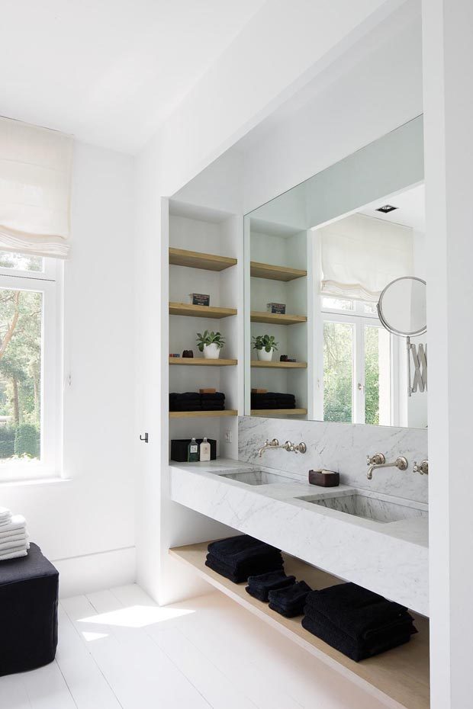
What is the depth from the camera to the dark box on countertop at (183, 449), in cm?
307.8
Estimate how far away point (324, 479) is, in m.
2.350
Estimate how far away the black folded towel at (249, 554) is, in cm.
259.6
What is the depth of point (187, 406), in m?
3.010
